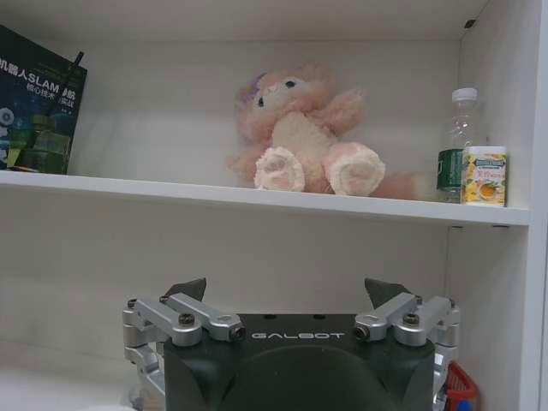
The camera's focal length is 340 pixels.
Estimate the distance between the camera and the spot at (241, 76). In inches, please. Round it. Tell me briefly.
The depth is 27 inches.
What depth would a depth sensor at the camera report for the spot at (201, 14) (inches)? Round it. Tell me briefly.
It's about 24 inches away.
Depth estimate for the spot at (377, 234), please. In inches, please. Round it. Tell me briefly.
Close to 24 inches.
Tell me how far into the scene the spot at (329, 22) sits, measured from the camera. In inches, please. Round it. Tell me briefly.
About 23 inches.
